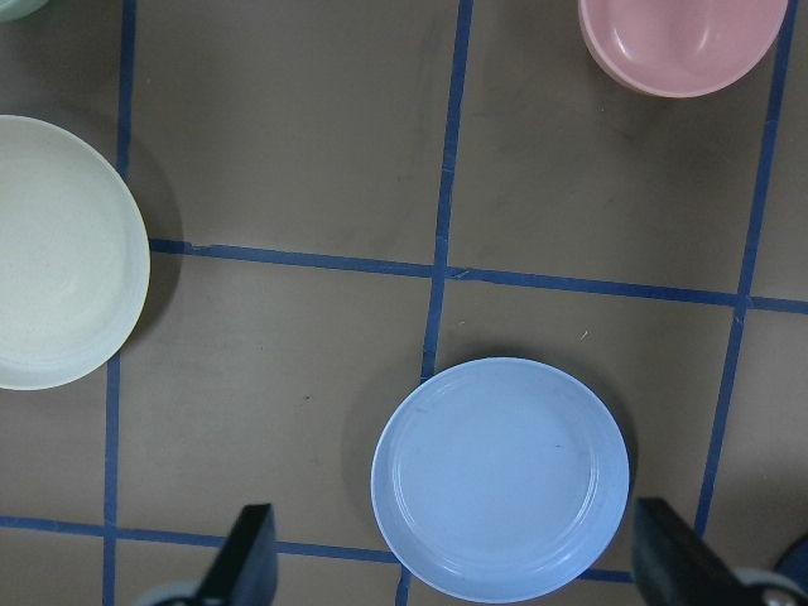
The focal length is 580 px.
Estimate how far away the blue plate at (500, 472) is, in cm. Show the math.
Physical span ≈ 20.1 cm
Edges: (371, 481), (629, 481)
Span in the image = 629 − 371 = 258 px
Depth = focal length × physical span ÷ span in the image = 580 × 20.1 ÷ 258 = 45.2 cm
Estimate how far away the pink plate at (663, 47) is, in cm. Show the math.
Physical span ≈ 12.1 cm
Edges: (588, 48), (768, 48)
Span in the image = 768 − 588 = 180 px
Depth = focal length × physical span ÷ span in the image = 580 × 12.1 ÷ 180 = 39.0 cm
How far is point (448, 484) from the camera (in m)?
0.475
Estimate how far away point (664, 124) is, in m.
0.441
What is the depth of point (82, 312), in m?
0.450
